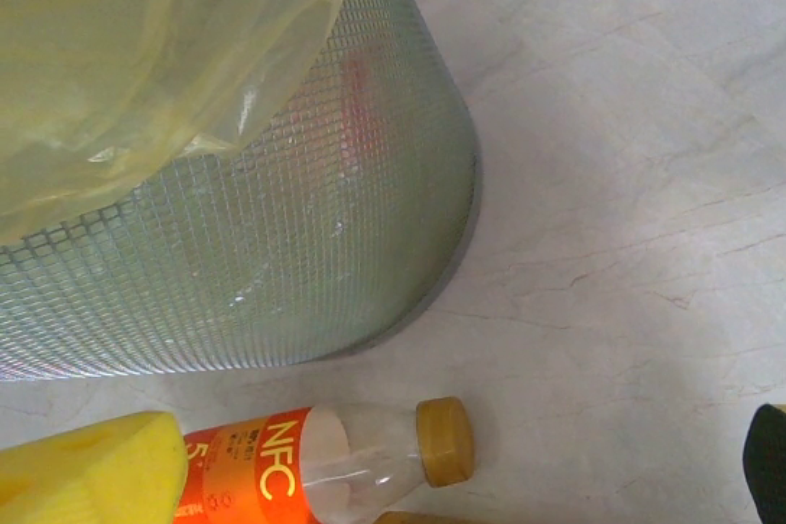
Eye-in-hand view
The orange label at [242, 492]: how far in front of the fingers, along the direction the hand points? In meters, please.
For the fingertips to be even with the orange label at [242, 492], the arm must advance 0.112 meters.
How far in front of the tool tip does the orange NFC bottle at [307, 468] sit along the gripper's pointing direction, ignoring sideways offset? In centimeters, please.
Measured along the approach axis, the fingertips are short of the orange NFC bottle at [307, 468] by 11.7 centimeters.
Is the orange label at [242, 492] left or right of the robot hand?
The lateral correction needed for the orange label at [242, 492] is to the left.
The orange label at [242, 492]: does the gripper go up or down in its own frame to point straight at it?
To aim directly at the orange label at [242, 492], the end effector must shift, in its own frame, down.
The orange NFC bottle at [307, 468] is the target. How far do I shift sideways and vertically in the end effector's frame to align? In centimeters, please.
The in-plane displacement from the gripper axis to the orange NFC bottle at [307, 468] amounts to 7.1 centimeters to the left and 14.6 centimeters down.
